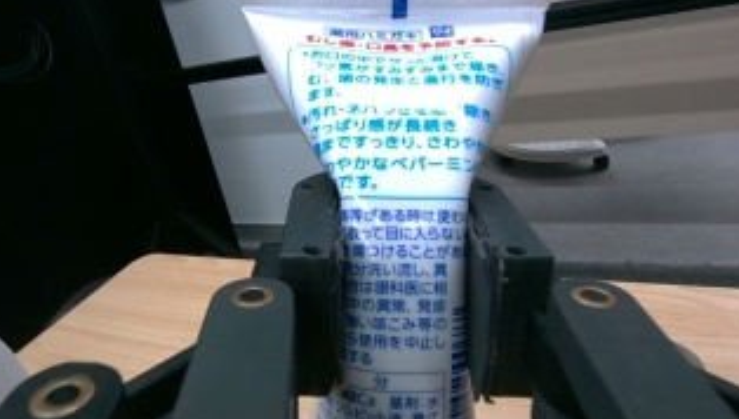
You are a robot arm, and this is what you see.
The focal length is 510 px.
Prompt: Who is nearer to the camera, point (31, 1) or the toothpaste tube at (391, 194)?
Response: The toothpaste tube at (391, 194) sits closer.

